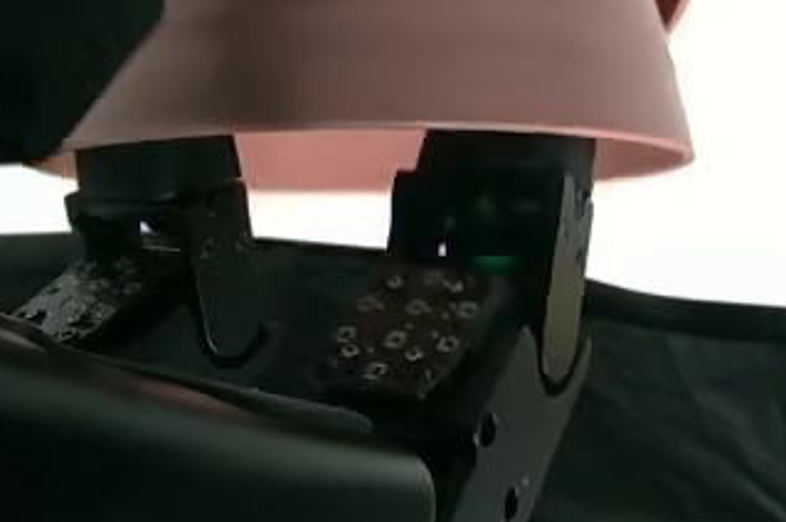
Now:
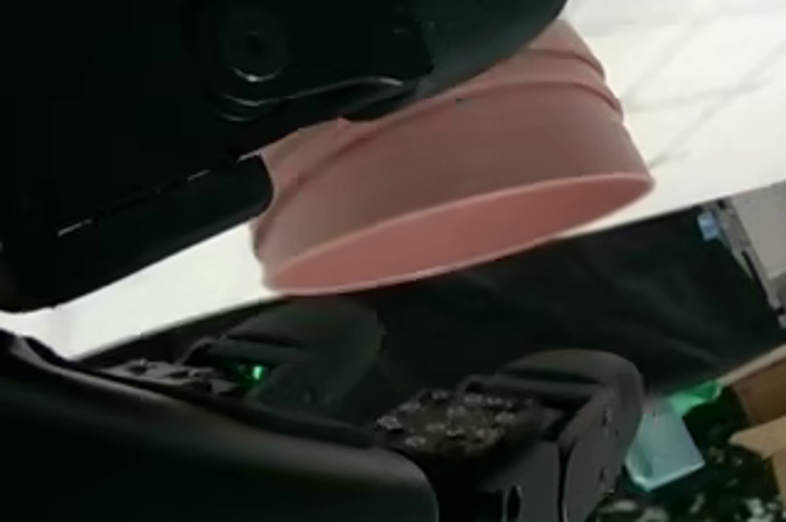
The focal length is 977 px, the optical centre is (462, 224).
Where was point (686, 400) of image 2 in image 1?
out of view
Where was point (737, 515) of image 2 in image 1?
out of view
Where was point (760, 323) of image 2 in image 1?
out of view
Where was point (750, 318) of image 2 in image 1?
out of view
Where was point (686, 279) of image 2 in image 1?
[778, 418]
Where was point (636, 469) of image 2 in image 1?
out of view
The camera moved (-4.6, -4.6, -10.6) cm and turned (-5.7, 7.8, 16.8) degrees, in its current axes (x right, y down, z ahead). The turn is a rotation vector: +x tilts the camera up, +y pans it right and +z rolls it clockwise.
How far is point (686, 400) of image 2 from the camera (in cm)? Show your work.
In image 1: out of view, so can't triangulate
Depth ≈ 110.6 cm
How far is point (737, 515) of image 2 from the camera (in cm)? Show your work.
In image 1: out of view, so can't triangulate
Depth ≈ 366.3 cm
